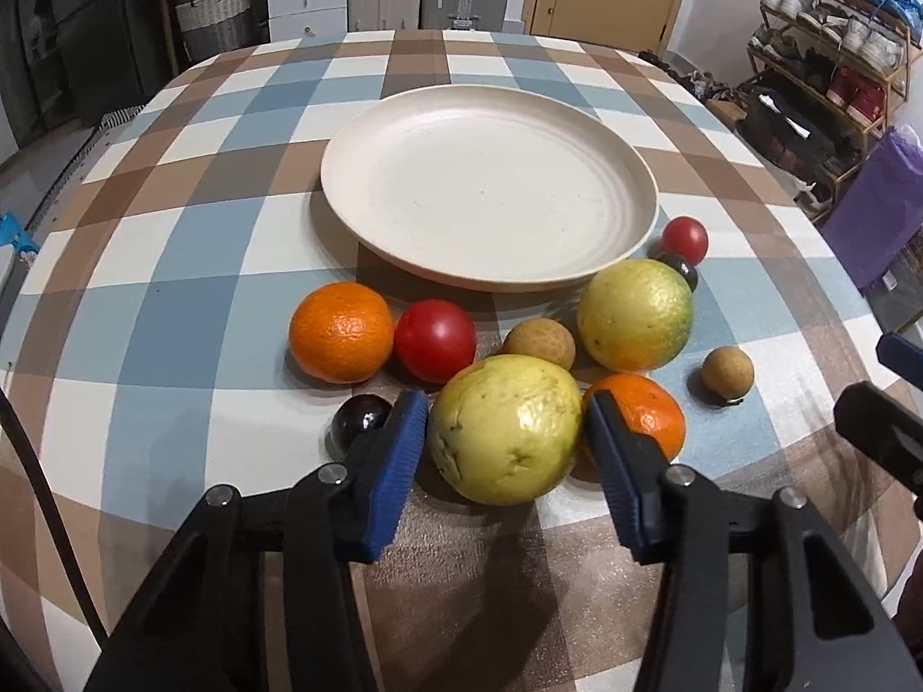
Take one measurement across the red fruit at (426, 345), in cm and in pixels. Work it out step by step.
Actual span: about 3.0 cm
Endpoints: (403, 364), (466, 314)
Span in the image = sqrt((466 - 403)^2 + (364 - 314)^2) = 80 px
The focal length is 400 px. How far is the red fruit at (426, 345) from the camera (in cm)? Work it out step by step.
Depth = focal length * actual span / span in the image = 400 * 3.0 / 80 = 15.0 cm
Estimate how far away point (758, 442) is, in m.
0.158
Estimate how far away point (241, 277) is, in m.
0.173
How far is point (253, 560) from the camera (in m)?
0.056
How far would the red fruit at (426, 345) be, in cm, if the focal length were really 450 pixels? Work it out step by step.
Depth = focal length * actual span / span in the image = 450 * 3.0 / 80 = 16.9 cm
